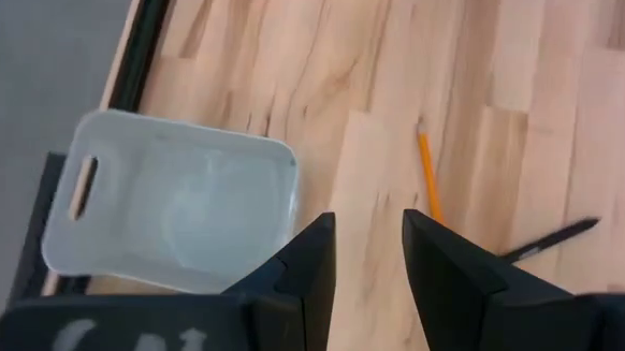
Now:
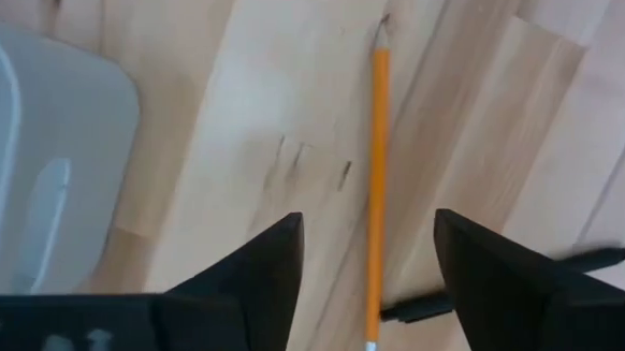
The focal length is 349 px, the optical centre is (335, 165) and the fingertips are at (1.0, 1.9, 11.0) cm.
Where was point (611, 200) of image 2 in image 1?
[575, 189]
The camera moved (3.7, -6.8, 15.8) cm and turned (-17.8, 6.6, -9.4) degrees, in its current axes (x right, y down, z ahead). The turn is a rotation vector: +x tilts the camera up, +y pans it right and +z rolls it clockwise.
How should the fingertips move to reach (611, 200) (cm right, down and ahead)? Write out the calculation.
Match in image 1: (575, 189)
Lens distortion: small
With the camera's turn undone = (575, 189) rotated by (17.8, -6.6, 9.4) degrees = (524, 116)
Parallax in x = 524 − 611 = -87 px
Pixels from centre = 524 − 335 = 189 px
Depth = (focal length × move right − pixels from centre × move ahead) ÷ parallax = (349 × 3.7 − 189 × 15.8) ÷ (-87) = (1291.3 − 2986.2) ÷ (-87) = -1694.9 ÷ (-87) = 19.5 cm
Right of the camera ≈ 15.7 cm
Down from the camera ≈ 2.0 cm
Offset = (right, down, depth) − fingertips = (15.7, 2.0, 19.5) − (1.0, 1.9, 11.0) = (14.7, 0.1, 8.5) cm
Between the fingers? no
